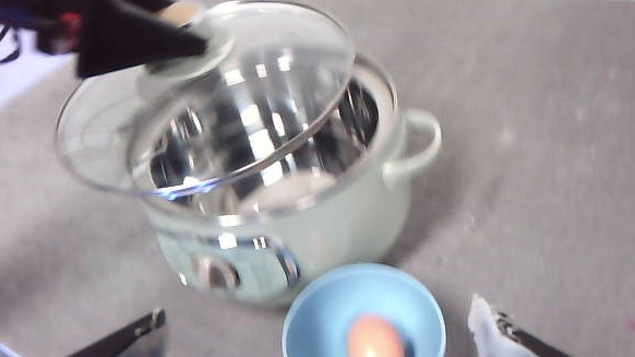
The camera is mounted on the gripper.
What about the egg, within 0.2 m of the jaw tips? Return a boolean.
False
Specify the displacement of the fingertips to the plate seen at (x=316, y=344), resolved along the gripper's left-right, up-down and forward-back axes. Round it.
Left: 0.01 m, down: 0.16 m, forward: 0.22 m
How much left-right adjustment before the fingers are lined up with the steamer? Round it.
Left: 0.02 m
Checking: how far is the steamer from my camera right now? Round it.
~0.35 m
